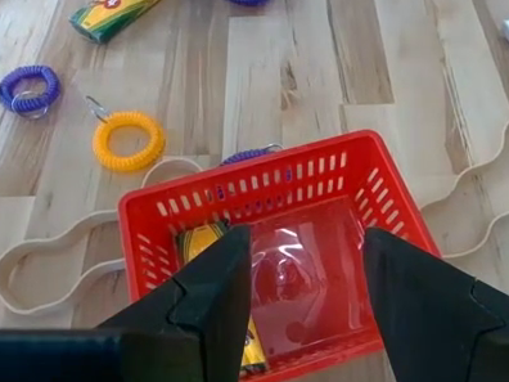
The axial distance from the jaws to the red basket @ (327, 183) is 15.5 centimeters.
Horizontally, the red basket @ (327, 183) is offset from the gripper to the right.
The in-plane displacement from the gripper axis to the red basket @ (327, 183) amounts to 2.7 centimeters to the right and 4.0 centimeters down.
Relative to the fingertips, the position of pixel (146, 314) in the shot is lower.
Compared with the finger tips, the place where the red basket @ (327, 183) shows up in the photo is higher.
